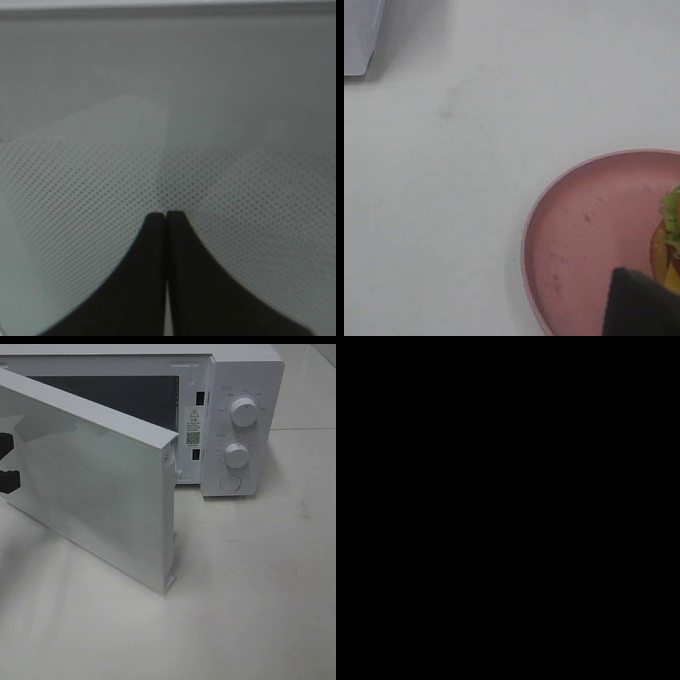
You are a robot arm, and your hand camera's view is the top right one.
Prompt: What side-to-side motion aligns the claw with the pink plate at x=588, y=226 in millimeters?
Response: right: 109 mm

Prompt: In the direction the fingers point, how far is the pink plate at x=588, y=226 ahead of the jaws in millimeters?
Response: 252 mm

